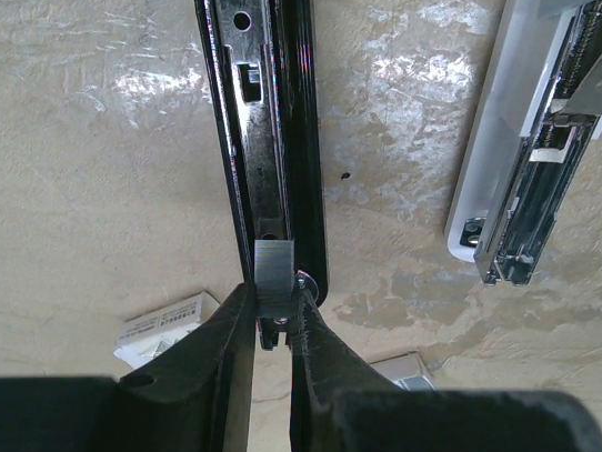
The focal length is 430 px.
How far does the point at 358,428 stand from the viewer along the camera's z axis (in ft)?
0.140

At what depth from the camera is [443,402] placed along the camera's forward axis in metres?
0.033

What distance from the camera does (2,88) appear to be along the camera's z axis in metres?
0.146

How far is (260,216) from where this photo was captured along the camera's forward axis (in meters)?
0.140

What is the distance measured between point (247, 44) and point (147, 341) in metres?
0.150

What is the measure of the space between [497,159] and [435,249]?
0.166ft

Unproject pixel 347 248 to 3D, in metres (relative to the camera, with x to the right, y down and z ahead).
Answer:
(0.019, 0.009, 0.181)

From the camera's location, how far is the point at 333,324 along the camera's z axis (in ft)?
0.337

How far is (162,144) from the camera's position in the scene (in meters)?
0.156

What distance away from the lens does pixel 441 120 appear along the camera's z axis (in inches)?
5.68

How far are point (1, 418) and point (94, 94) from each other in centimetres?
13.7

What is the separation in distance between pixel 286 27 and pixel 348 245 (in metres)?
0.095

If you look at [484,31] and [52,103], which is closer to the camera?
[484,31]

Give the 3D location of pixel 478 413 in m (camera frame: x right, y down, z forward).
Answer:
(0.013, 0.014, 0.032)

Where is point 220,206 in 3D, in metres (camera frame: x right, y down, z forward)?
(-0.032, -0.008, 0.172)

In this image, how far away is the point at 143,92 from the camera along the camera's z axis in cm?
14.4

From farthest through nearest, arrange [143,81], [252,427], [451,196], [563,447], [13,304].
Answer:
1. [252,427]
2. [13,304]
3. [451,196]
4. [143,81]
5. [563,447]

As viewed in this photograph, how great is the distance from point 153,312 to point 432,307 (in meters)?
0.133

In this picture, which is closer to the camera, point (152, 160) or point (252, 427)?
point (152, 160)

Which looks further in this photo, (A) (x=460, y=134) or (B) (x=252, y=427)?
(B) (x=252, y=427)

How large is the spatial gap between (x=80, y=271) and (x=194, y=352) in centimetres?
14.0

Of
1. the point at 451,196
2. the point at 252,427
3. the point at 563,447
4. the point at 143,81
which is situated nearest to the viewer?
the point at 563,447

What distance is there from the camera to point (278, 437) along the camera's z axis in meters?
0.285
